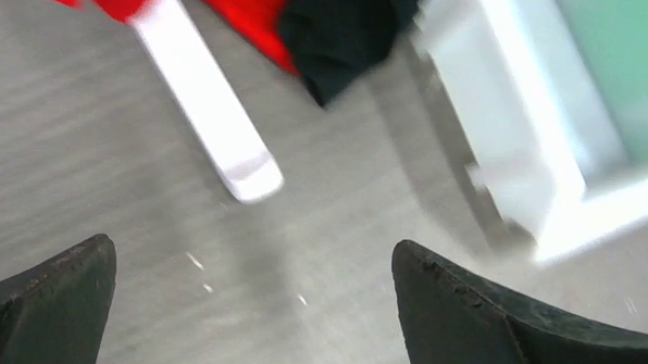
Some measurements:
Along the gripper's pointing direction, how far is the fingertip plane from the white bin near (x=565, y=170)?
0.064 metres

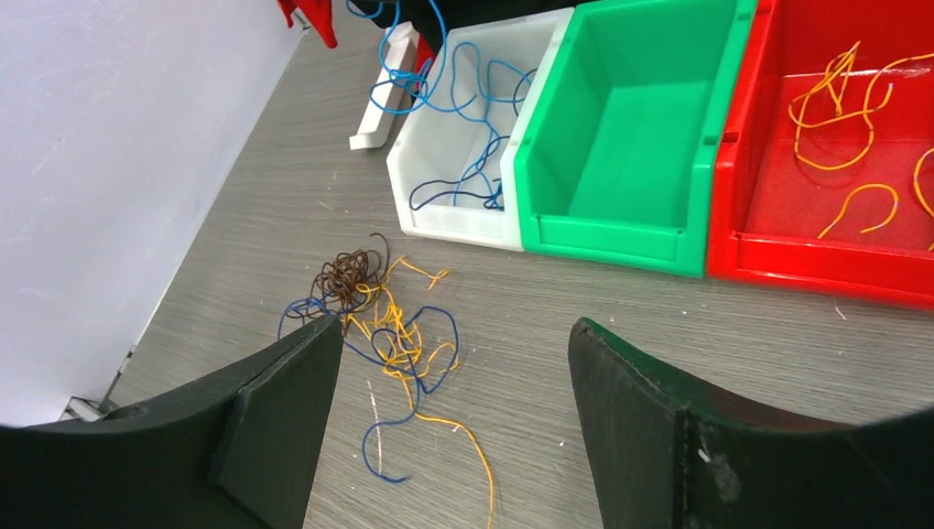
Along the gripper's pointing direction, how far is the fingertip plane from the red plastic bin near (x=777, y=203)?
0.136 metres

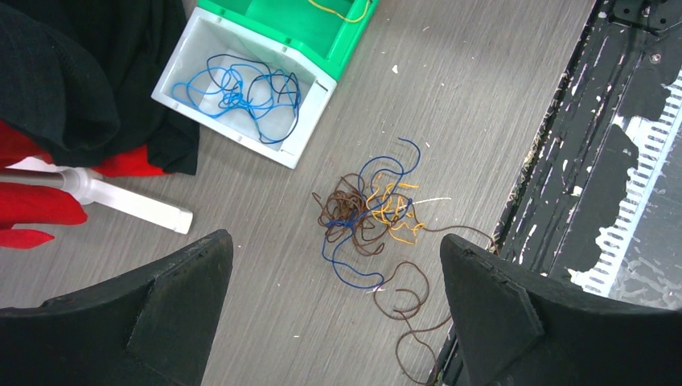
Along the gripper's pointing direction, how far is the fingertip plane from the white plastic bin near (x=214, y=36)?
0.349 metres

